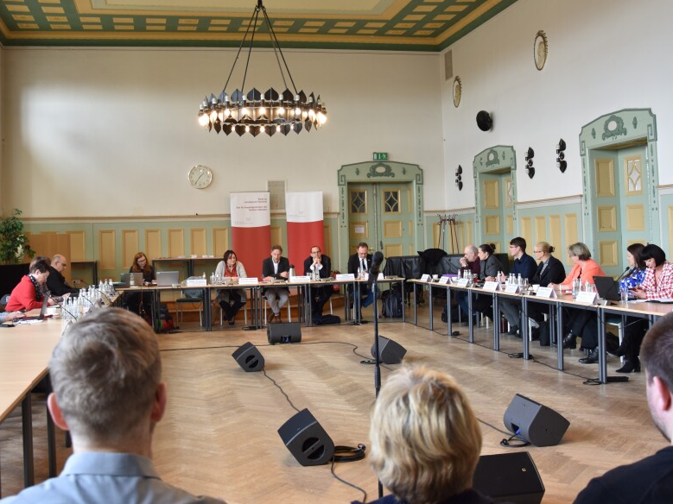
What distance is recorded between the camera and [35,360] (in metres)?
3.70

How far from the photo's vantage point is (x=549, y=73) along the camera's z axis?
1002cm

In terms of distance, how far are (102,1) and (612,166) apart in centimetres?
796

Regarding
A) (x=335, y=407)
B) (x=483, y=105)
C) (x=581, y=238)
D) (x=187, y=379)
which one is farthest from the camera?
(x=483, y=105)

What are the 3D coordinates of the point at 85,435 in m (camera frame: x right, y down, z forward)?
(-0.45, 0.33, 1.20)

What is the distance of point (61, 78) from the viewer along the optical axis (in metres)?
12.0

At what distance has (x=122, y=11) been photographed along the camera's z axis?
430 inches

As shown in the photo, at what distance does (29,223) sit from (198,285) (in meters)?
4.31

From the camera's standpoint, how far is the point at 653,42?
803cm

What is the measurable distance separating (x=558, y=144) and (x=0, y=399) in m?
8.64

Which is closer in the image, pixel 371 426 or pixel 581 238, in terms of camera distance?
pixel 371 426

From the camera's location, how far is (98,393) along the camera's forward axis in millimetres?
1207

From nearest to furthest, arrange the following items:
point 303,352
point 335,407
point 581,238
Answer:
point 335,407 < point 303,352 < point 581,238

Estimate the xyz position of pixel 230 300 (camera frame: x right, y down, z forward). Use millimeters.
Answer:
(-1639, 752, 10378)

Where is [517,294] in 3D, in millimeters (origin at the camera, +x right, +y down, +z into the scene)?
(1907, 451, 7245)

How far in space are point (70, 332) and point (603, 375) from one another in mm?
5482

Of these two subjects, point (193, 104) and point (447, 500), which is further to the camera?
point (193, 104)

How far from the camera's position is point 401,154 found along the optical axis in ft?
43.6

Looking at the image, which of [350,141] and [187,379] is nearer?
[187,379]

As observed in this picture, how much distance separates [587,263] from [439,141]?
21.2ft

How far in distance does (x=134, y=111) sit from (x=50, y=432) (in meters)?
9.57

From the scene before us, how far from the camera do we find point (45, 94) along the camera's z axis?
11965 mm

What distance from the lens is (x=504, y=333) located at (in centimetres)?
905
